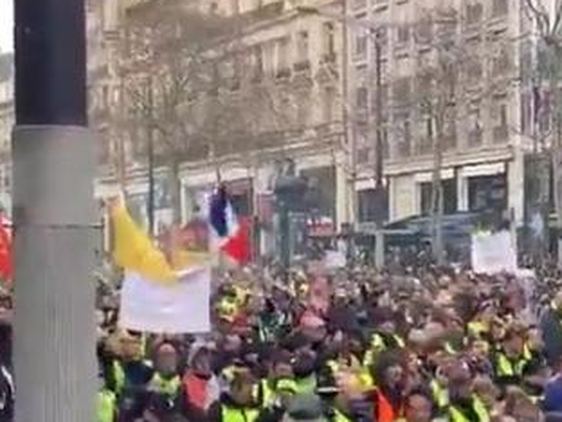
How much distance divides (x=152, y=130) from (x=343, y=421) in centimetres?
5780

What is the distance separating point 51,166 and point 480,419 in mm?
8160

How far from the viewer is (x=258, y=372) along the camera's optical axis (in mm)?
14182

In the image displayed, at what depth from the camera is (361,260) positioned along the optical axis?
59.0m

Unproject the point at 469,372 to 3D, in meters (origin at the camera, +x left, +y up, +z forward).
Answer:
(-1.28, -1.10, 13.57)

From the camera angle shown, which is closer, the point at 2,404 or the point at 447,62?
the point at 2,404

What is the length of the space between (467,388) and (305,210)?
6167 centimetres

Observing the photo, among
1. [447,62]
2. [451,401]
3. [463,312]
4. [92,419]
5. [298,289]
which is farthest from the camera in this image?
[447,62]

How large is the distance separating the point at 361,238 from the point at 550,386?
156 feet

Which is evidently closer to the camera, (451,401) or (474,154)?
(451,401)

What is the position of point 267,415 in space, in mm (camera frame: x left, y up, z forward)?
(81, -1218, 11902)

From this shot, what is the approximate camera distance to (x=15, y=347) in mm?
4895

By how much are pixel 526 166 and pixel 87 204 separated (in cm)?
6392

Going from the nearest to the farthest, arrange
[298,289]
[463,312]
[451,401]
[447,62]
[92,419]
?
[92,419] < [451,401] < [463,312] < [298,289] < [447,62]

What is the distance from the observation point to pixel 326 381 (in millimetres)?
14603

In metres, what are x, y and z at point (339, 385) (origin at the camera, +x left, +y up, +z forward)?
(-0.37, -1.10, 12.67)

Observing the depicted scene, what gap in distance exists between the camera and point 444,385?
44.6 feet

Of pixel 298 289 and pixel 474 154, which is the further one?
pixel 474 154

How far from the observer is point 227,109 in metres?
71.4

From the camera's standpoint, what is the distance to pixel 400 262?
54.0 meters

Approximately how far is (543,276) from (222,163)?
39.3 meters

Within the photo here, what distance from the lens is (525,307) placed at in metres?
26.4

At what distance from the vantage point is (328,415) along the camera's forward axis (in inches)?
453
